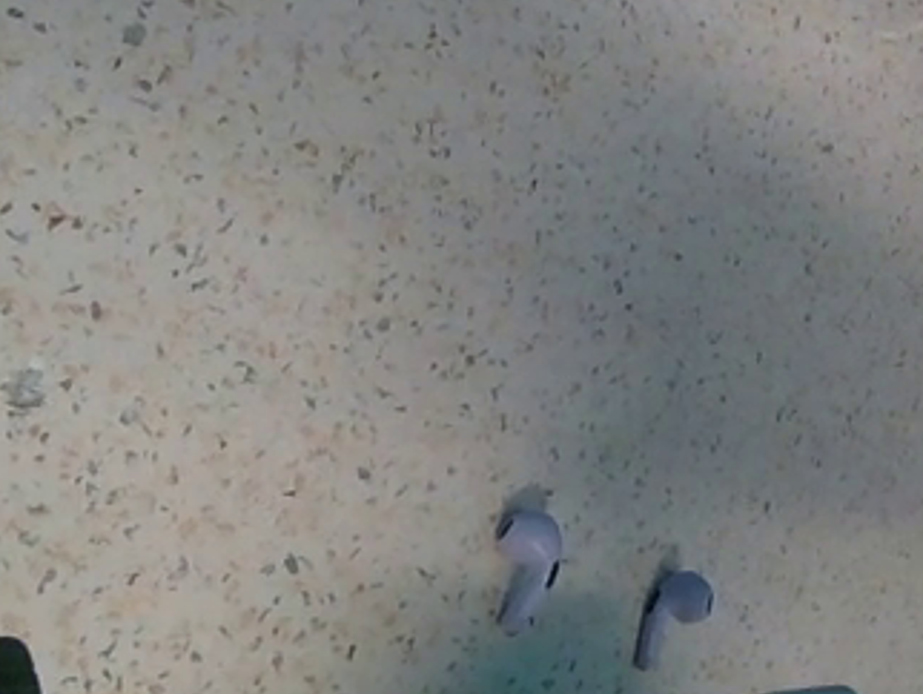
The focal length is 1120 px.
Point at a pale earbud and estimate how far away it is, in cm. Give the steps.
Location: (531, 540)
Opposite edges: (528, 511), (528, 626)
Size in the image = 626 − 511 = 115 px
Actual size ≈ 3.1 cm
Distance = focal length × actual size / size in the image = 1120 × 3.1 / 115 = 30.2 cm
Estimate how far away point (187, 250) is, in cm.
22.8
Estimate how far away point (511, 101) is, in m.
0.290
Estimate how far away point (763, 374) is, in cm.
37.9
